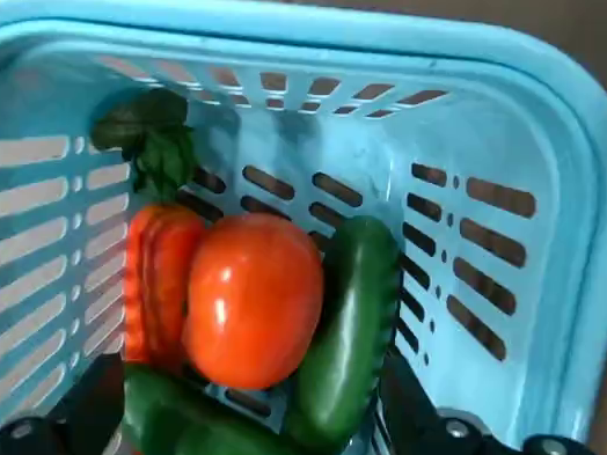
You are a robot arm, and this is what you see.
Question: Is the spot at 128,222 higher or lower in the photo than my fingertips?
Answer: higher

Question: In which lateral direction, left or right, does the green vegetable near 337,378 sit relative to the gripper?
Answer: right

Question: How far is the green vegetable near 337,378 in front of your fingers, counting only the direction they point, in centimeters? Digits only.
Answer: 8.1

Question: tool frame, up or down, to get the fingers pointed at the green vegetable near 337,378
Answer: down

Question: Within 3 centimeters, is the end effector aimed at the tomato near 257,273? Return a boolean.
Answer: true

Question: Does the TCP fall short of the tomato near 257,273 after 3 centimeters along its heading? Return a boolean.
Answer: true

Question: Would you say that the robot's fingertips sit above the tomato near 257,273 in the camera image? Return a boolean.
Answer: false

